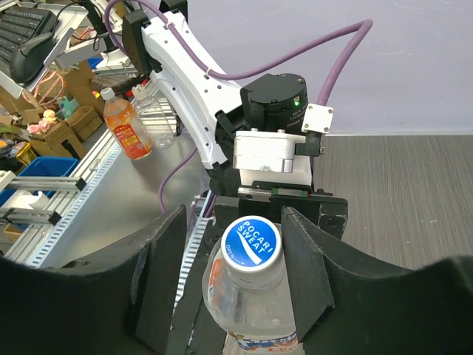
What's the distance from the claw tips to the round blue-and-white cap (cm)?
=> 2.1 cm
